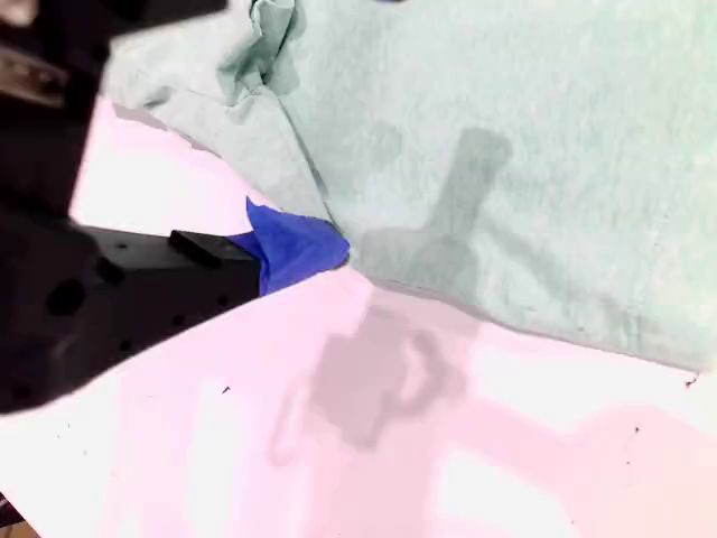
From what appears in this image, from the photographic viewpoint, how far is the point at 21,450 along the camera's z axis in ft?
0.949

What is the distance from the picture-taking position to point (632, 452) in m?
0.105

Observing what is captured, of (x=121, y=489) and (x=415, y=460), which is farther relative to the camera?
(x=121, y=489)

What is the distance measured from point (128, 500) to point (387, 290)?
182mm

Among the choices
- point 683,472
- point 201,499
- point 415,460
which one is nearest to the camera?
point 683,472

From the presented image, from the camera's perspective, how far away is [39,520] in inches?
10.36

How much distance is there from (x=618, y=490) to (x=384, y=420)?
0.219 ft

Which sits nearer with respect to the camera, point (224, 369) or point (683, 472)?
point (683, 472)

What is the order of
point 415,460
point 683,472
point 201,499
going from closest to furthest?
point 683,472
point 415,460
point 201,499

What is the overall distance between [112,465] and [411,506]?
0.180 m

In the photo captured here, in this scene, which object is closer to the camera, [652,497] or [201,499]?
[652,497]

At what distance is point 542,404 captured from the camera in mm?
117

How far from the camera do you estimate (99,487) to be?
9.31 inches

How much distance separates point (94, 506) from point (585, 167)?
0.281m

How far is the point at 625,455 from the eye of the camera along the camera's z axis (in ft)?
0.346

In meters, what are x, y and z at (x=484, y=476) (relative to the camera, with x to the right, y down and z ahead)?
(0.035, 0.057, 0.124)

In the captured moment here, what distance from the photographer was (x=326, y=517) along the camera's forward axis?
6.00 inches

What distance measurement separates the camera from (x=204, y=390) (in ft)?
0.649

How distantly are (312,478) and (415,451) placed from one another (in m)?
0.044

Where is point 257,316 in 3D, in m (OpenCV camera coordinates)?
(-0.043, 0.017, 0.183)

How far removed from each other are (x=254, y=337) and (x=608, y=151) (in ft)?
0.462

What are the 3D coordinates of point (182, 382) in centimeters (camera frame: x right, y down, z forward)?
(-8.5, 5.1, 20.8)

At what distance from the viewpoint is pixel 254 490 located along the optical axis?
0.568 ft
